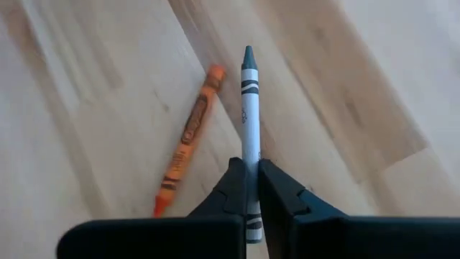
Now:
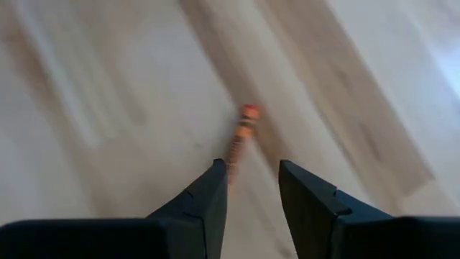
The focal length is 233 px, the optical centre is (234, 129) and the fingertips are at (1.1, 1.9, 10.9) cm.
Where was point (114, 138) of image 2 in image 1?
[93, 104]
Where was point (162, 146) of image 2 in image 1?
[134, 109]
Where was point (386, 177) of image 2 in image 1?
[366, 143]
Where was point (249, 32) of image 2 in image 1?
out of view
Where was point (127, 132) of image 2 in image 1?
[104, 98]
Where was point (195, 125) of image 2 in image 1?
[164, 87]
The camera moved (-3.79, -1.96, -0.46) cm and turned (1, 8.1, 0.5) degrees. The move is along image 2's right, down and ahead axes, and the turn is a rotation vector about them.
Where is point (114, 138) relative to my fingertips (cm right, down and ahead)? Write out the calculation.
Match in image 1: (93, 104)
Lens distortion: small
Corrected for the turn = (93, 104) rotated by (-1, -8.1, -0.5) degrees = (44, 107)
Disparity in x = 44 − 114 = -70 px
Pixels from centre = 44 − 234 = -190 px
Depth = (focal length × move right − pixels from centre × move ahead) ÷ disparity = (233 × (-3.79) − (-190) × (-0.46)) ÷ (-70) = (-883.07 − 87.4) ÷ (-70) = -970.47 ÷ (-70) = 13.9 cm
Right of the camera = (x − centre x) × depth ÷ focal length = (114 − 234) × 13.9 ÷ 233 = -7.2 cm
Down from the camera = (y − centre y) × depth ÷ focal length = (138 − 129) × 13.9 ÷ 233 = 0.5 cm
From the fingertips = (right, down, depth) − fingertips = (-7.2, 0.5, 13.9) − (1.1, 1.9, 10.9) = (-8.3, -1.4, 3.0) cm
Between the fingers? no
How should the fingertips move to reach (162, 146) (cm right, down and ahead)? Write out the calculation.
Match in image 1: (134, 109)
Lens distortion: small
Corrected for the turn = (134, 109) rotated by (-1, -8.1, -0.5) degrees = (92, 113)
Disparity in x = 92 − 162 = -70 px
Pixels from centre = 92 − 234 = -142 px
Depth = (focal length × move right − pixels from centre × move ahead) ÷ disparity = (233 × (-3.79) − (-142) × (-0.46)) ÷ (-70) = (-883.07 − 65.32) ÷ (-70) = -948.39 ÷ (-70) = 13.5 cm
Right of the camera = (x − centre x) × depth ÷ focal length = (162 − 234) × 13.5 ÷ 233 = -4.2 cm
Down from the camera = (y − centre y) × depth ÷ focal length = (146 − 129) × 13.5 ÷ 233 = 1.0 cm
From the fingertips = (right, down, depth) − fingertips = (-4.2, 1.0, 13.5) − (1.1, 1.9, 10.9) = (-5.3, -0.9, 2.6) cm
Between the fingers? no
